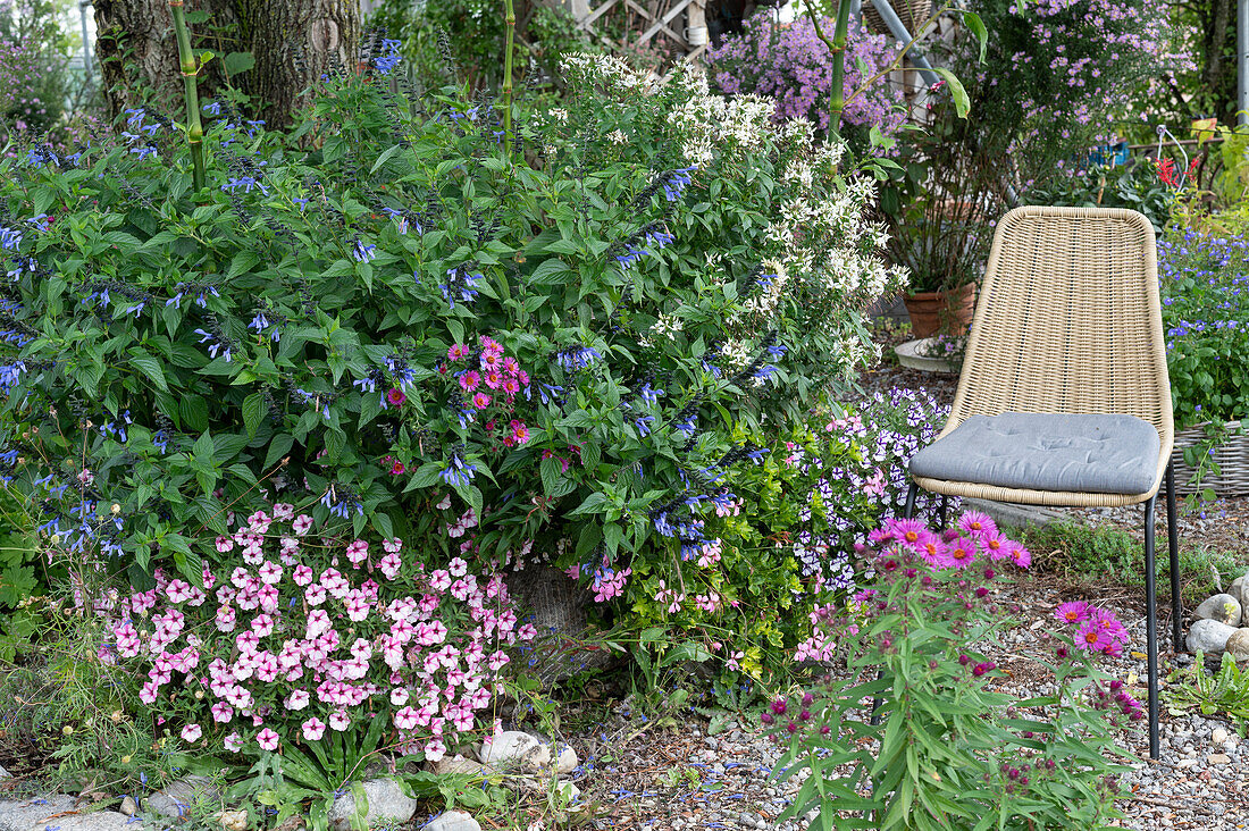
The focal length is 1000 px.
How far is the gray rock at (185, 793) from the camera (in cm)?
176.4
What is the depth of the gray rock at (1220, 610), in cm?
260.9
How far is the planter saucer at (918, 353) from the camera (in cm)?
487.9
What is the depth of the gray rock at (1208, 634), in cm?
249.8
